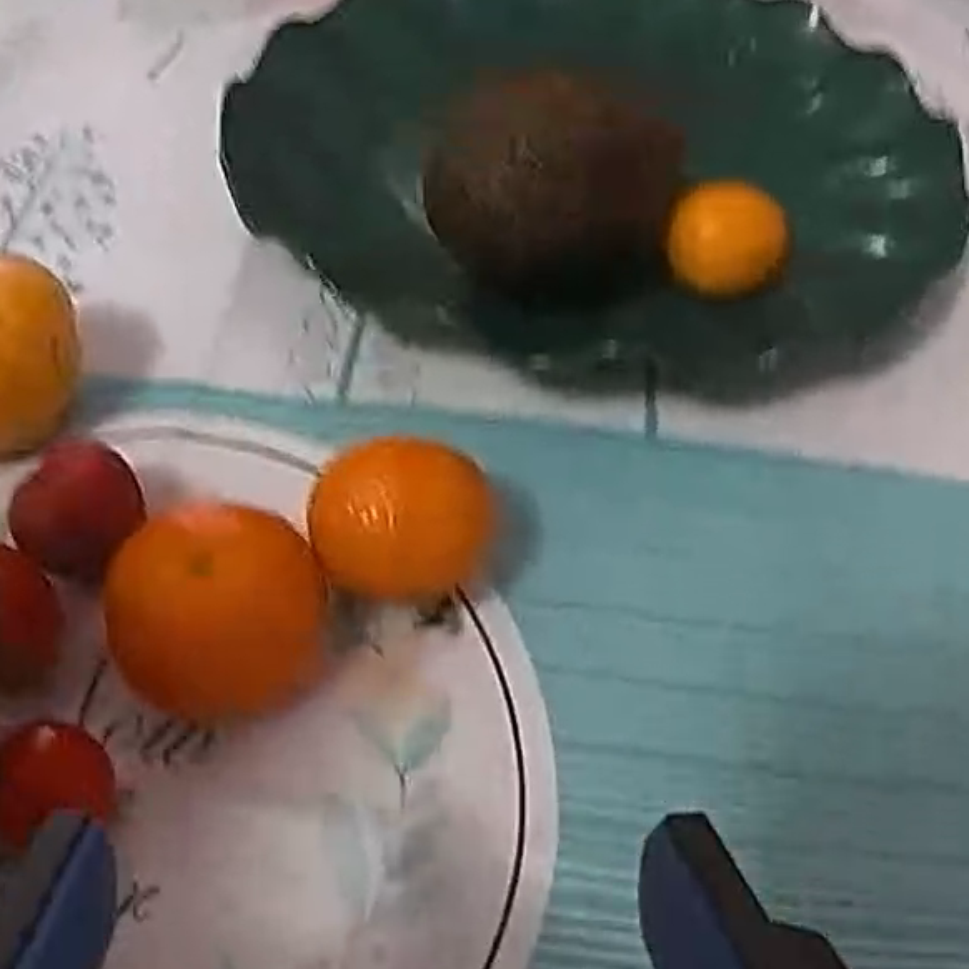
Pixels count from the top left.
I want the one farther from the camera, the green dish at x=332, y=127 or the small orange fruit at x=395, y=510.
The green dish.
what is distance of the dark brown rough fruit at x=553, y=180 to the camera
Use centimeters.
23.6 centimeters.
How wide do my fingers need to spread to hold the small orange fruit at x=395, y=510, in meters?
0.038 meters.
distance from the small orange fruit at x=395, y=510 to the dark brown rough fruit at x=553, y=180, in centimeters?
9.7 centimeters.
